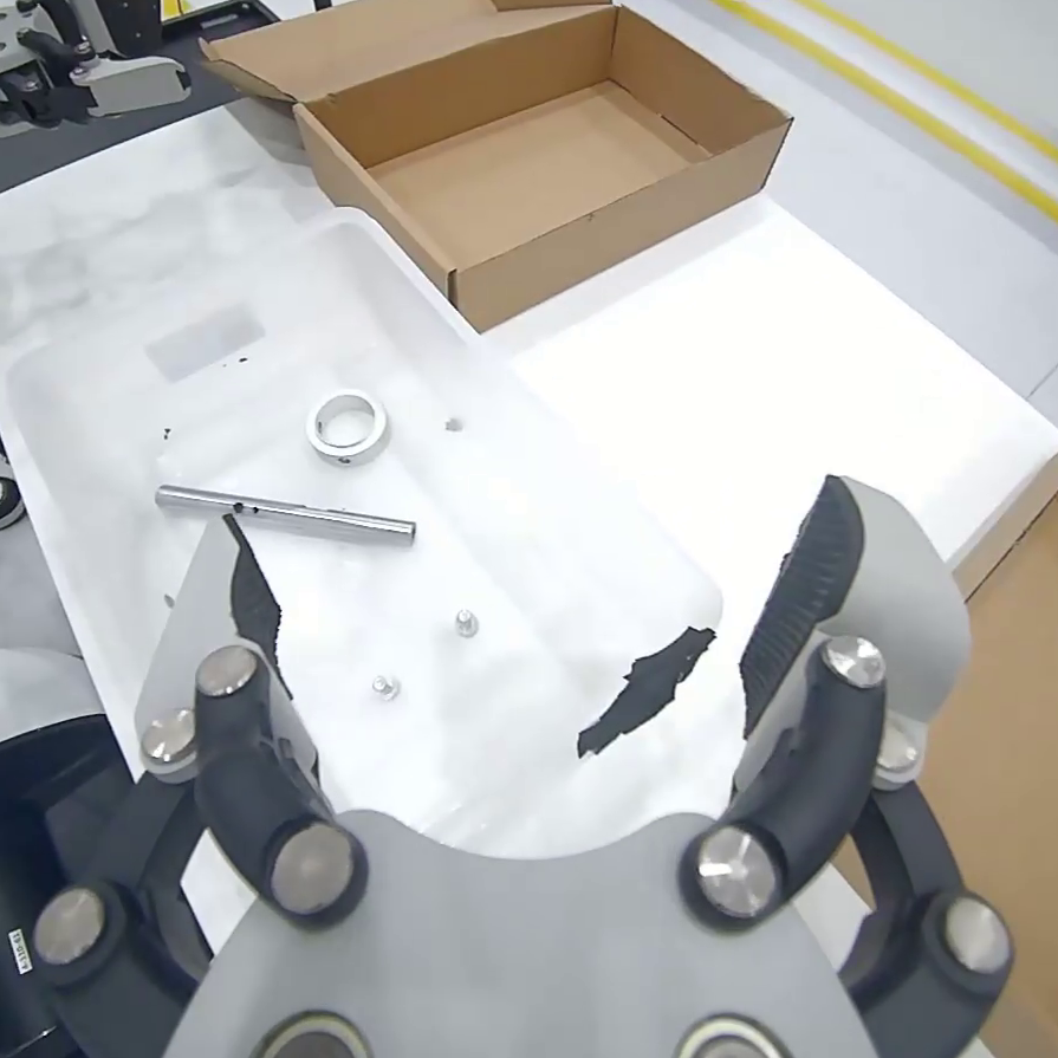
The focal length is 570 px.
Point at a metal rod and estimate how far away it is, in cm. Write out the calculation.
Location: (289, 513)
Edges: (155, 497), (414, 536)
Apparent size = sqrt((414 - 155)^2 + (536 - 497)^2) = 262 px
Real size: about 15.0 cm
Distance from the camera = focal length * real size / apparent size = 570 * 15.0 / 262 = 32.6 cm
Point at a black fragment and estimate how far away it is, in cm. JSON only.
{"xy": [649, 683], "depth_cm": 21.8}
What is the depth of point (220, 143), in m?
0.48
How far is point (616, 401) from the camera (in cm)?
38.1
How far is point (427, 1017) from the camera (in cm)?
4.7
